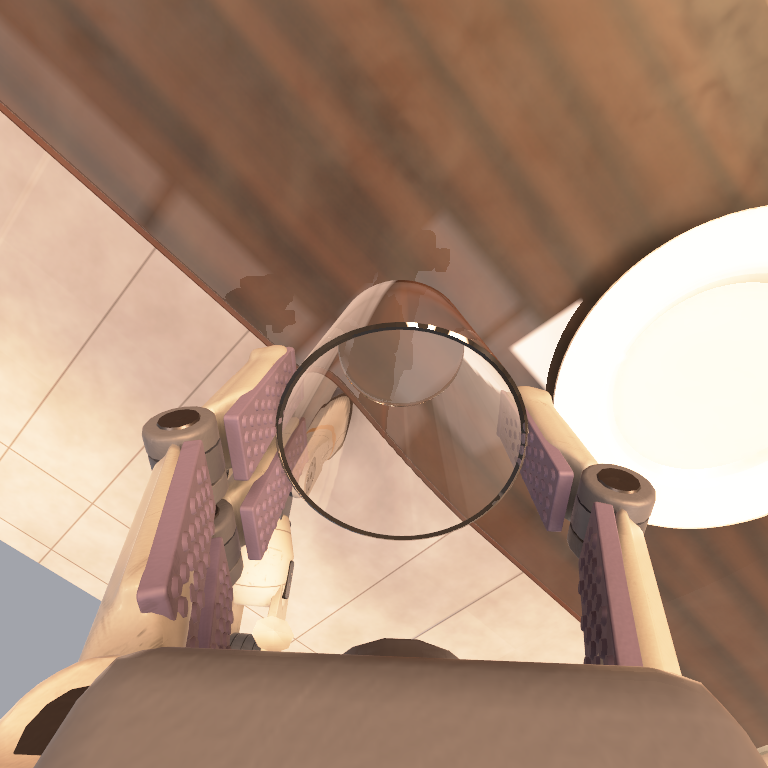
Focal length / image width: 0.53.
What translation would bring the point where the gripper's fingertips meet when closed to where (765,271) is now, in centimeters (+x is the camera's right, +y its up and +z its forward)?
(25.4, 9.1, 15.6)

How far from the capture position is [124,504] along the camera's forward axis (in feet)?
4.649

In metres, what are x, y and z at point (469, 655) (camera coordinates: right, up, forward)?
(0.332, -1.053, 1.643)

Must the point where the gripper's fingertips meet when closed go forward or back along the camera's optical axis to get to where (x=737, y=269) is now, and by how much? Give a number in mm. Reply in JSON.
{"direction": "forward", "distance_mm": 154}

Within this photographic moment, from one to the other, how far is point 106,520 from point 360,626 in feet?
3.230

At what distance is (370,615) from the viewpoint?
1.578 m

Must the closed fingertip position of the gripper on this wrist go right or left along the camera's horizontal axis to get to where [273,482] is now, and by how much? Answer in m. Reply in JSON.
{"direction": "left", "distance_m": 0.037}

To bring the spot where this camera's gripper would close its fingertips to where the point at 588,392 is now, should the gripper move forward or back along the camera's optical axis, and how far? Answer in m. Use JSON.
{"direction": "forward", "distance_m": 0.192}

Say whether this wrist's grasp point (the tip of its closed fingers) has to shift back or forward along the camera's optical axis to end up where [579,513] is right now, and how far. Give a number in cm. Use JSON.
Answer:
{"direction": "back", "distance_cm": 3.6}

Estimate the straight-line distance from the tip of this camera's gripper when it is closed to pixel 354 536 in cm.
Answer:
139.2

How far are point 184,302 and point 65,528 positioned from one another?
985 mm

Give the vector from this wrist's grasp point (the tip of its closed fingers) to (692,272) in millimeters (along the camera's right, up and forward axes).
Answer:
(203, 90, 154)

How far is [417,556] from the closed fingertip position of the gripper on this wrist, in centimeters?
144.3

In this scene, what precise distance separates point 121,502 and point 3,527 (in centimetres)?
47.5

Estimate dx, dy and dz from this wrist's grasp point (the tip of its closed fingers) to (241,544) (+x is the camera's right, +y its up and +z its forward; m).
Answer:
(-0.044, -0.029, -0.015)

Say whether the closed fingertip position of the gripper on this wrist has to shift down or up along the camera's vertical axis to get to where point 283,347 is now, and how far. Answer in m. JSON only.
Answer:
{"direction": "up", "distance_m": 0.026}

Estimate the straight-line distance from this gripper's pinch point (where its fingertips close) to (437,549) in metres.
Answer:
1.422

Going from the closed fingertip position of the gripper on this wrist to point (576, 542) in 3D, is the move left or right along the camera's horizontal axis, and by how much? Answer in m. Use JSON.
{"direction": "right", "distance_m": 0.039}

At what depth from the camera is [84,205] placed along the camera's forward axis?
1040 millimetres

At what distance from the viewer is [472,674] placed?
0.066 ft
